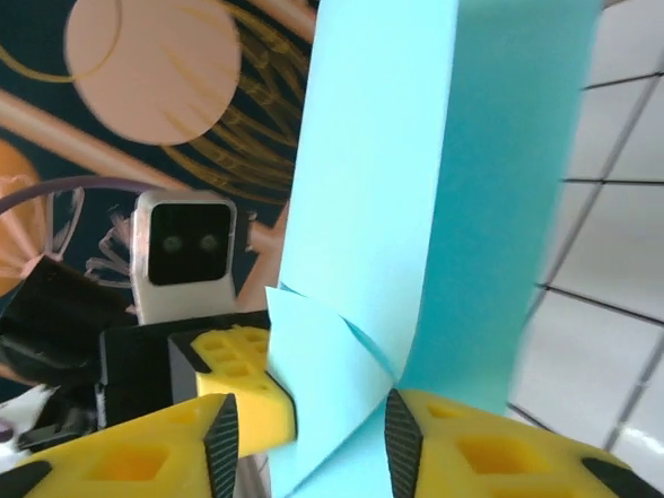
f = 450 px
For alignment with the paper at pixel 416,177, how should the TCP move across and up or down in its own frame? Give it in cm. It's 2 centimetres right and 4 centimetres up.
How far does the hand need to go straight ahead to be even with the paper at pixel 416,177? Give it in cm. Looks like 3 centimetres.
